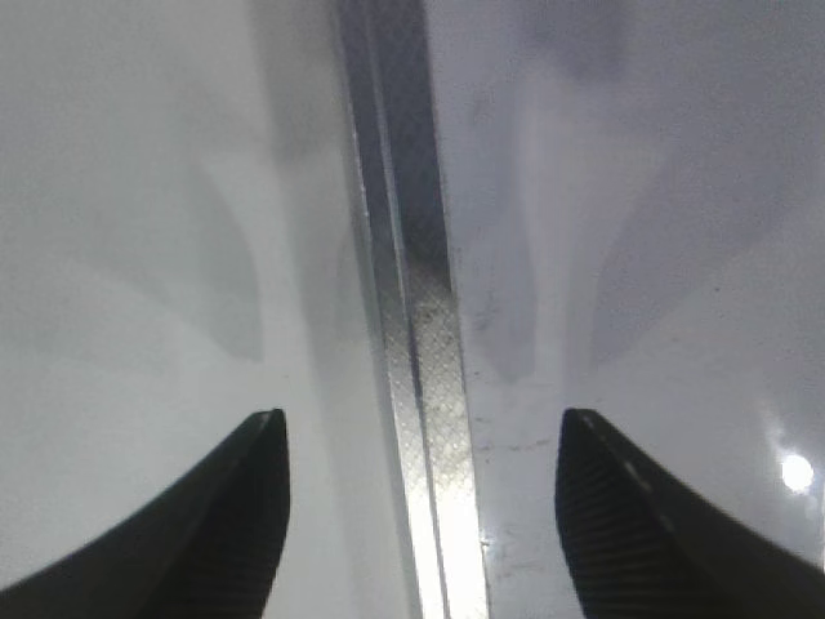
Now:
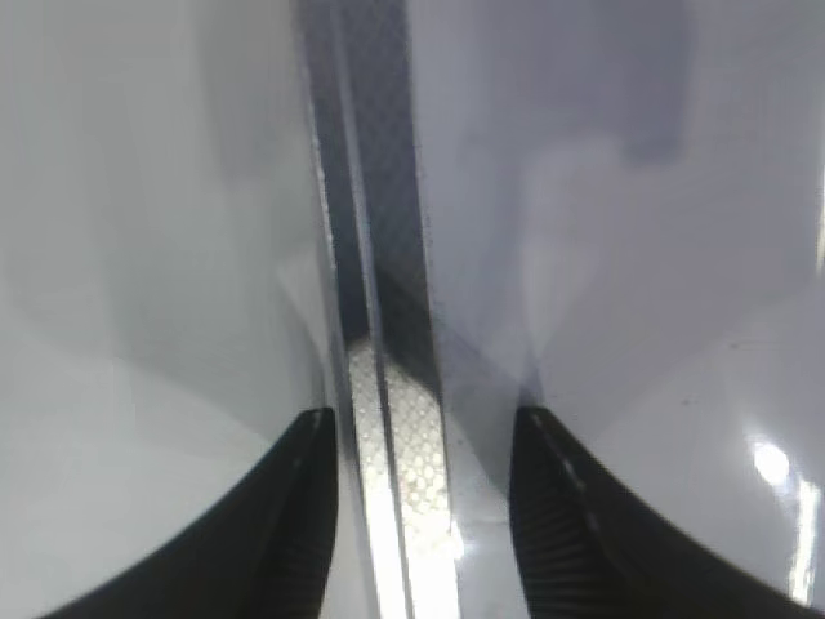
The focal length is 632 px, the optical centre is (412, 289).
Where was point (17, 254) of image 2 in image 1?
[101, 232]
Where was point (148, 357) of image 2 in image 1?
[208, 321]
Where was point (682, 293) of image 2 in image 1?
[664, 257]
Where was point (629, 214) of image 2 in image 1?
[615, 189]
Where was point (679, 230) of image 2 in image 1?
[659, 202]
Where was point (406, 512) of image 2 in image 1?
[429, 455]
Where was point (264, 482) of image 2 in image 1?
on the gripper
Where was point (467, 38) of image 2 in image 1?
[472, 43]
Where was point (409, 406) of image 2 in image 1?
[430, 359]
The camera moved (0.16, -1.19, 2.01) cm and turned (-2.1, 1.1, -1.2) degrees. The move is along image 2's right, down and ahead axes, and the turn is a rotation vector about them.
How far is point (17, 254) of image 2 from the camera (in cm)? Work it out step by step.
In image 1: (101, 232)
Lens distortion: small
With the camera's turn undone = (101, 232) rotated by (2.1, -1.1, 1.2) degrees = (86, 201)
Parallax in x = 86 - 17 = 69 px
Pixels from centre = 86 - 412 = -326 px
Depth = (focal length * move right - pixels from centre * move ahead) / parallax = (632 * 0.16 - (-326) * 2.01) / 69 = (101.12 - (-655.26)) / 69 = 756.38 / 69 = 11.0 cm
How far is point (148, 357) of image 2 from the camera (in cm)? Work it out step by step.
In image 1: (208, 321)
Lens distortion: small
With the camera's turn undone = (208, 321) rotated by (2.1, -1.1, 1.2) degrees = (194, 294)
Parallax in y = 294 - 357 = -63 px
Pixels from centre = 294 - 289 = 5 px
Depth = (focal length * move down - pixels from centre * move ahead) / parallax = (632 * (-1.19) - 5 * 2.01) / (-63) = (-752.08 - 10.05) / (-63) = -762.13 / (-63) = 12.1 cm
